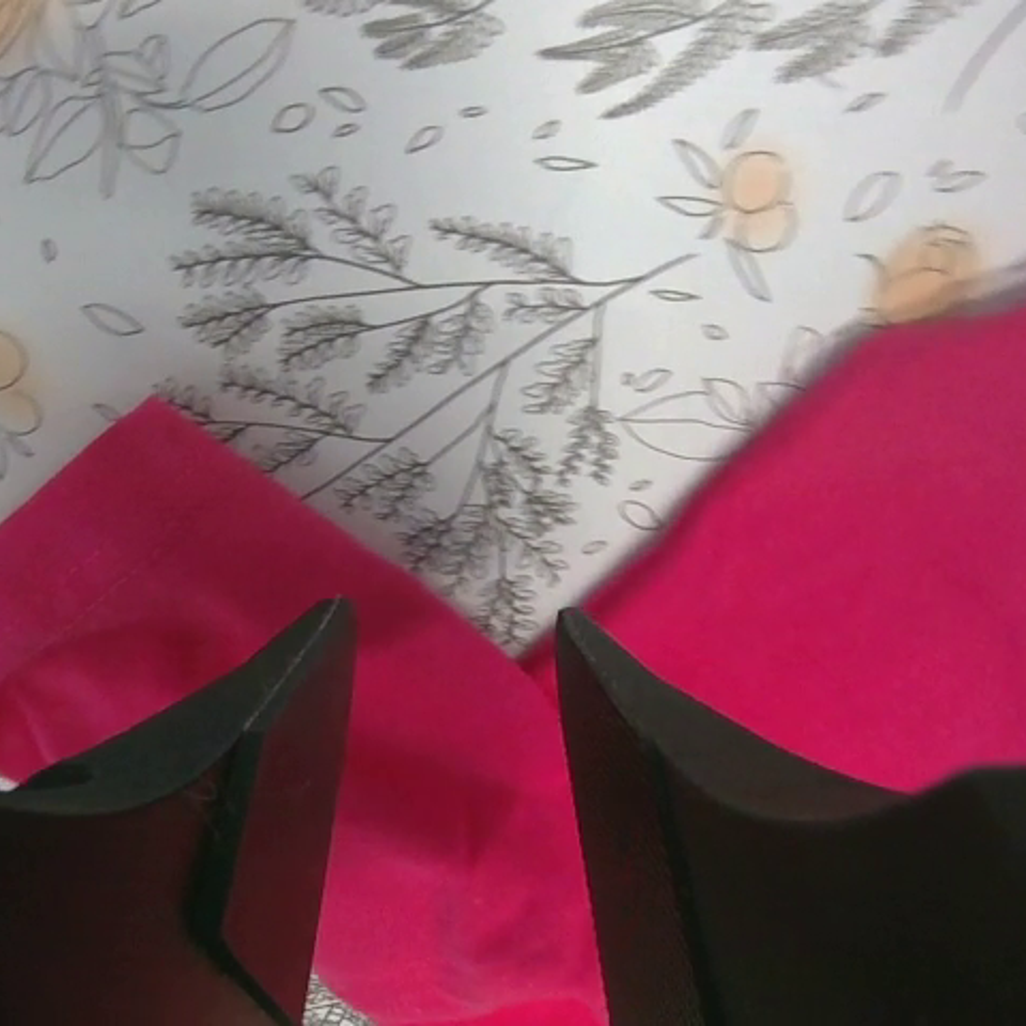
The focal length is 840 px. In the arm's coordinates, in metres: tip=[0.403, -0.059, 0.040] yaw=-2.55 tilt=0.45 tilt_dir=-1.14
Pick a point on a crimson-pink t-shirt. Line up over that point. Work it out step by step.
Crimson-pink t-shirt: at (943, 556)
Going straight down, the gripper lands at: (439, 556)
Offset right in the picture: about 0.105 m
Offset up in the picture: about -0.001 m
Picture right, in the arm's axes = (cos(yaw), sin(yaw)) = (cos(-2.55), sin(-2.55)) = (-0.830, -0.558)
Picture up, in the arm's axes = (-sin(yaw), cos(yaw)) = (0.558, -0.830)
Move = offset right * picture right + offset up * picture up = 0.105 * (-0.830, -0.558) + (-0.001) * (0.558, -0.830) = (-0.088, -0.058) m
Target = tip + move = (0.403, -0.059) + (-0.088, -0.058) = (0.315, -0.117) m
Distance to move = sqrt((-0.088)^2 + (-0.058)^2) = 0.105 m
Lined up before moving (within 0.02 m)? 0.105 >= 0.02, so no
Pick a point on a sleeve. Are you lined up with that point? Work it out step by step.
Sleeve: at (112, 601)
Going straight down, the gripper lands at: (439, 556)
Offset right in the picture: about -0.065 m
Offset up in the picture: about -0.005 m
Picture right, in the arm's axes = (cos(yaw), sin(yaw)) = (cos(-2.55), sin(-2.55)) = (-0.830, -0.558)
Picture up, in the arm's axes = (-sin(yaw), cos(yaw)) = (0.558, -0.830)
Move = offset right * picture right + offset up * picture up = -0.065 * (-0.830, -0.558) + (-0.005) * (0.558, -0.830) = (0.051, 0.040) m
Target = tip + move = (0.403, -0.059) + (0.051, 0.040) = (0.454, -0.019) m
Distance to move = sqrt(0.051^2 + 0.040^2) = 0.065 m
Lined up (within 0.02 m)? 0.065 >= 0.02, so no
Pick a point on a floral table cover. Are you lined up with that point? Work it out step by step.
Floral table cover: at (432, 214)
Going straight down, the gripper lands at: (439, 556)
Offset right in the picture: about -0.001 m
Offset up in the picture: about 0.066 m
Picture right, in the arm's axes = (cos(yaw), sin(yaw)) = (cos(-2.55), sin(-2.55)) = (-0.830, -0.558)
Picture up, in the arm's axes = (-sin(yaw), cos(yaw)) = (0.558, -0.830)
Move = offset right * picture right + offset up * picture up = -0.001 * (-0.830, -0.558) + 0.066 * (0.558, -0.830) = (0.038, -0.054) m
Target = tip + move = (0.403, -0.059) + (0.038, -0.054) = (0.441, -0.113) m
Distance to move = sqrt(0.038^2 + (-0.054)^2) = 0.066 m
Lined up (within 0.02 m)? 0.066 >= 0.02, so no
